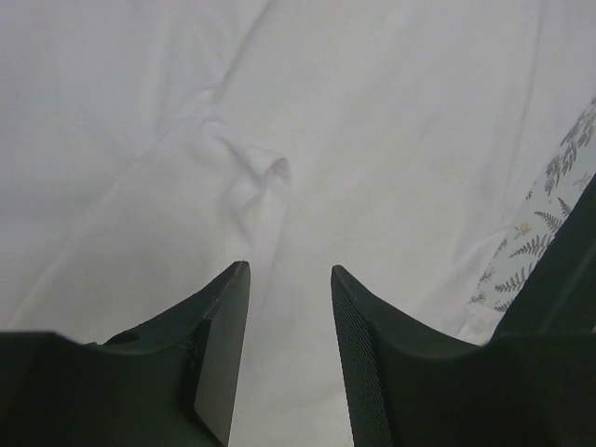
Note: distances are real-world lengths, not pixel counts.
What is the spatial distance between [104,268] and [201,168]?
78 mm

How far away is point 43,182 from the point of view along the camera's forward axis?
18.3 cm

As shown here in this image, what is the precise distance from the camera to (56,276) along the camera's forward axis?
0.639 ft

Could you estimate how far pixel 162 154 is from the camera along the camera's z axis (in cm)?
20.0

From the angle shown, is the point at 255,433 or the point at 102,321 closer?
the point at 102,321

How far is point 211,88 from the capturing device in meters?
0.201

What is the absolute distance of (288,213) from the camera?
0.232 meters

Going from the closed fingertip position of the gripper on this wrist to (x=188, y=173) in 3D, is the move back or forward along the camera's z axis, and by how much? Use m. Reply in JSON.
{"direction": "forward", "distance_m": 0.057}

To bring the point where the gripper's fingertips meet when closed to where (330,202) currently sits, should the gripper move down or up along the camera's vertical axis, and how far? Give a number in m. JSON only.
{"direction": "up", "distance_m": 0.034}

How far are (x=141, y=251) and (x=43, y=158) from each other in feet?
0.221

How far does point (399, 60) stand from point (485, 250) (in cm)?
16.7

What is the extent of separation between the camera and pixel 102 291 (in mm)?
204

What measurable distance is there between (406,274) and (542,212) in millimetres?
142

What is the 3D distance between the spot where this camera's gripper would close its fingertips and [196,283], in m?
0.093

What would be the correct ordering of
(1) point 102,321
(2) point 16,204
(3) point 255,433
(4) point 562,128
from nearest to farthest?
1. (2) point 16,204
2. (1) point 102,321
3. (3) point 255,433
4. (4) point 562,128

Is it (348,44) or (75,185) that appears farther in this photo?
(348,44)

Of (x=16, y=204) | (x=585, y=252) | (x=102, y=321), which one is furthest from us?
(x=585, y=252)

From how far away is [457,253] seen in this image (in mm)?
287

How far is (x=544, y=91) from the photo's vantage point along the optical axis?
0.282 m

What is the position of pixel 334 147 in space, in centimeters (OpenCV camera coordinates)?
(2.8, -5.0, 23.3)

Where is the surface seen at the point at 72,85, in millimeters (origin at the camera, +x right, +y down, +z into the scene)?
(-108, -70, 179)

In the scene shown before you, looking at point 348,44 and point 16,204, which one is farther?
point 348,44

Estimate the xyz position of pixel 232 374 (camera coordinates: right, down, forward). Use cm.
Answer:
(-1.8, 4.5, 11.1)

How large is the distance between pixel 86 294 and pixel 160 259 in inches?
1.73

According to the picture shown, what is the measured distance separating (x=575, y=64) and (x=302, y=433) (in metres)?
0.359

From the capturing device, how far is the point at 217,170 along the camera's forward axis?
0.694ft

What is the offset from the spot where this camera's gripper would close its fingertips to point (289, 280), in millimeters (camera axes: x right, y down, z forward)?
(0, 18, 93)
